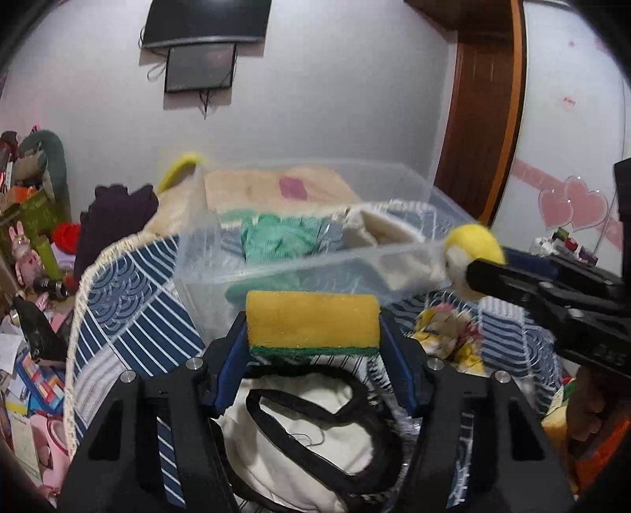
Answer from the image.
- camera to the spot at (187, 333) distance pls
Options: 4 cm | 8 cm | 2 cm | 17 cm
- 17 cm
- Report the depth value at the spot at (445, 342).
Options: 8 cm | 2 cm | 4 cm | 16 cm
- 16 cm
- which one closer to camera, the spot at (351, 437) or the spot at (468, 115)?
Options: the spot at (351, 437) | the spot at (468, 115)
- the spot at (351, 437)
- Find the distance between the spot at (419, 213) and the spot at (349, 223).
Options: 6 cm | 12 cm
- 12 cm
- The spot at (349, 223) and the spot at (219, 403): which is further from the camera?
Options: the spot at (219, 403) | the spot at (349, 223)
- the spot at (349, 223)
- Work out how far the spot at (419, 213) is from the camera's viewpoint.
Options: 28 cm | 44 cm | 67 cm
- 28 cm
